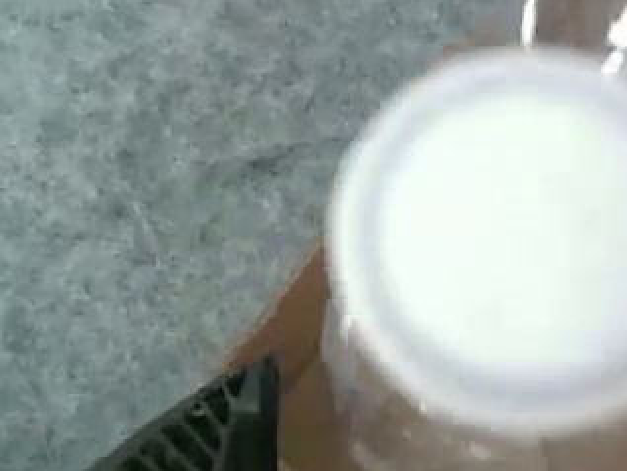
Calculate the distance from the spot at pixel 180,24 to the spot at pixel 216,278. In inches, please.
2.8 in
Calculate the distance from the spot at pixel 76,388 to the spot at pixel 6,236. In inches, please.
1.6 in
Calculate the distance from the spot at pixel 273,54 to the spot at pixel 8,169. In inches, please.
2.7 in
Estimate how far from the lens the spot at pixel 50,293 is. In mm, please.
202 mm
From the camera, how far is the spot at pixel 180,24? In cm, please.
23.1 cm
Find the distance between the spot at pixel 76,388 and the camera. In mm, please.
194 mm
